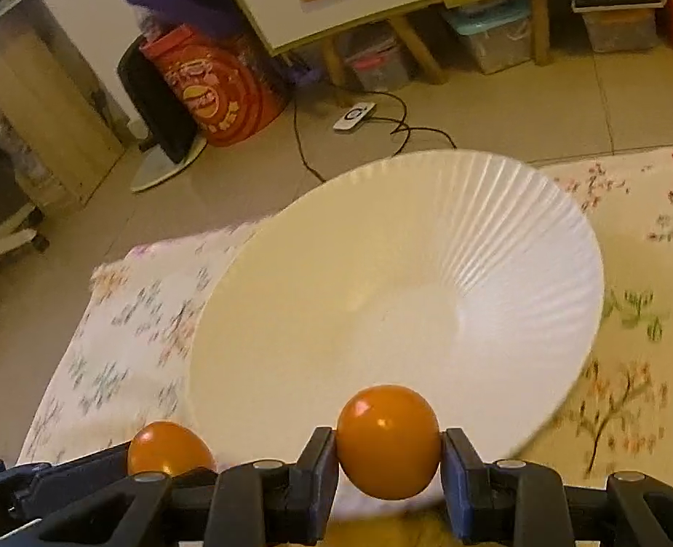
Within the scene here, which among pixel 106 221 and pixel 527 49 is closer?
pixel 527 49

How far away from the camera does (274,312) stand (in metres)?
0.300

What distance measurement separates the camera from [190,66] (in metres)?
1.193

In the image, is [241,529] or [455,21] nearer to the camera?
[241,529]

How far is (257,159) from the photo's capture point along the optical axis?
4.000ft

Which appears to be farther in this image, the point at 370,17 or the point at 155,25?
the point at 155,25

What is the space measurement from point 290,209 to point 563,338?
0.606 ft

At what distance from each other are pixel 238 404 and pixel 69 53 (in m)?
1.757

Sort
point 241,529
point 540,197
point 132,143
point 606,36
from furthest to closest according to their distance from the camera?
point 132,143 → point 606,36 → point 540,197 → point 241,529

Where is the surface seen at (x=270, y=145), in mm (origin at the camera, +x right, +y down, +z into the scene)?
(-157, -299, 1236)

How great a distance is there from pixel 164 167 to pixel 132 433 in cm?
124.3

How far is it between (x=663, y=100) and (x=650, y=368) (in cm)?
78.4

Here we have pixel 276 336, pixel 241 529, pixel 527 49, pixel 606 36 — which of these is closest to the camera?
pixel 241 529

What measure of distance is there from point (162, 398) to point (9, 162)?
5.431 feet

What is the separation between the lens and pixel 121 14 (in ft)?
4.516

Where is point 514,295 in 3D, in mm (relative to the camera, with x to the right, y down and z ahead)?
(82, 9, 239)

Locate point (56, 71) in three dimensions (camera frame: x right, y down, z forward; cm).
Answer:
(-94.2, -68.3, 154.3)

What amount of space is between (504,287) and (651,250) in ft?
0.259

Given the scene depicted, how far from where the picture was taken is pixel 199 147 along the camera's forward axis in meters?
1.408

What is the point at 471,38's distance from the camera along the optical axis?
0.978m

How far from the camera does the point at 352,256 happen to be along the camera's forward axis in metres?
0.310

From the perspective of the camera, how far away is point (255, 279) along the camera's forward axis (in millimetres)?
311

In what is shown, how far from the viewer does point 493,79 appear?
1.012 metres
